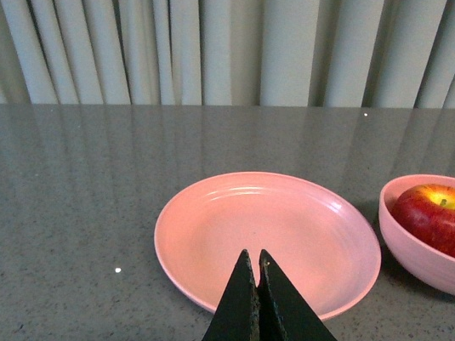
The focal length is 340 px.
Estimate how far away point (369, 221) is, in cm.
36.3
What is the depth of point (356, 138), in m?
0.56
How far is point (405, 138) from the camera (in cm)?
56.2
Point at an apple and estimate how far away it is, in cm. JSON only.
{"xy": [439, 214], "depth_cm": 26.8}
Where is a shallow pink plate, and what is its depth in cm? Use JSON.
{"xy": [317, 237], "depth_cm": 32.8}
